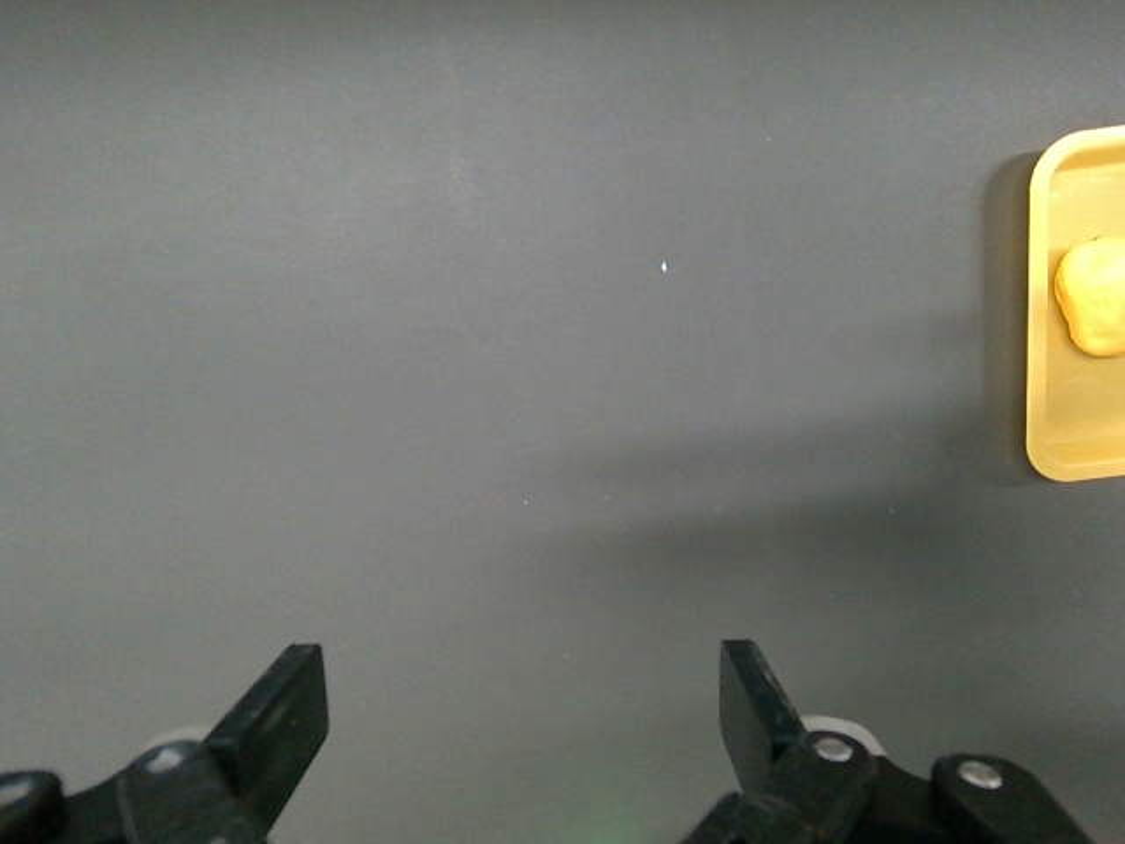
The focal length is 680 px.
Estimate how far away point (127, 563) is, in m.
0.58
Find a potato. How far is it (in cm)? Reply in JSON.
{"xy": [1099, 296], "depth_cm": 49.6}
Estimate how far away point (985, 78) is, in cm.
50.1
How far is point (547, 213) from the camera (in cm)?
52.1
